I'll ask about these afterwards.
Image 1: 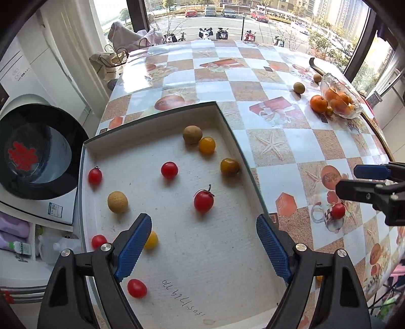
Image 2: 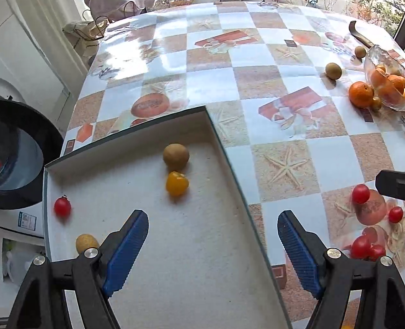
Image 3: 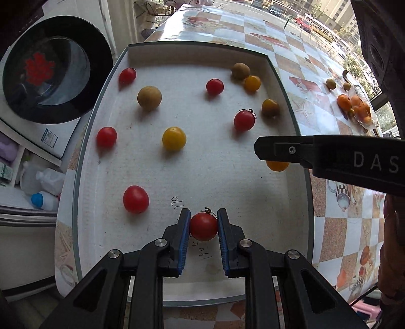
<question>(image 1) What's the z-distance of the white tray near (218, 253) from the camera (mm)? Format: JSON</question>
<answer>{"estimate_mm": 155}</answer>
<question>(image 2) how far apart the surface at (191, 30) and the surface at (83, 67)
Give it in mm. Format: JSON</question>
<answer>{"estimate_mm": 809}</answer>
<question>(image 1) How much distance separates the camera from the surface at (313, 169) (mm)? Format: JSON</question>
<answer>{"estimate_mm": 195}</answer>
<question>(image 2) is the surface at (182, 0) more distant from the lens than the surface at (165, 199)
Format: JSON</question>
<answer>{"estimate": true}</answer>
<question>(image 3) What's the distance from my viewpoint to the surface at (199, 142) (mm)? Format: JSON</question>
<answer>{"estimate_mm": 152}</answer>
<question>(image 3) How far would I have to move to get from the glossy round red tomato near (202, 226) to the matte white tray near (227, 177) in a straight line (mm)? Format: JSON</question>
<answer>{"estimate_mm": 55}</answer>
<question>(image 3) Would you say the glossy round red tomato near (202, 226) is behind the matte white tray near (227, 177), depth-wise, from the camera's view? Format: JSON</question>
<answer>{"estimate": false}</answer>
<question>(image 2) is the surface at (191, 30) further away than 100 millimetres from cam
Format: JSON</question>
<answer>{"estimate": true}</answer>
